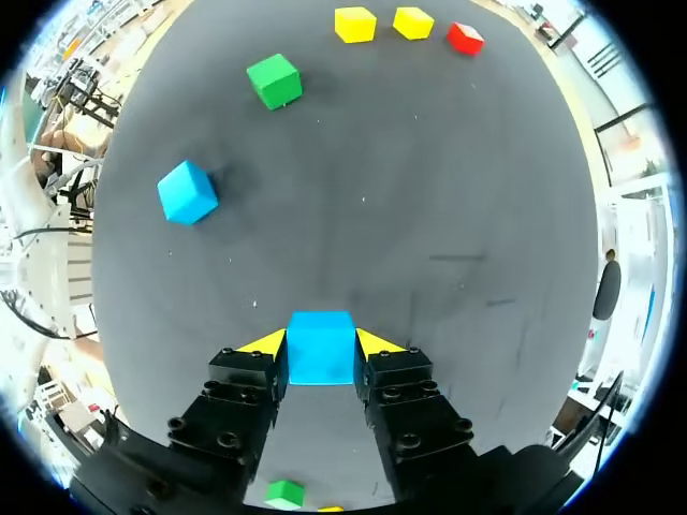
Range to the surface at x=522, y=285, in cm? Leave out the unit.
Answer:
13.9
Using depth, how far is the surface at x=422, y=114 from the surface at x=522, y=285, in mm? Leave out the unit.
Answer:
165
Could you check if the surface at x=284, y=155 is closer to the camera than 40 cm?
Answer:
Yes.
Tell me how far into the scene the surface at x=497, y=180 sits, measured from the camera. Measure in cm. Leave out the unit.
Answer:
14.1
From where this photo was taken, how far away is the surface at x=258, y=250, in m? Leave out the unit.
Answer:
0.146
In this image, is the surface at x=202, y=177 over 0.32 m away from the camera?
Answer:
No.
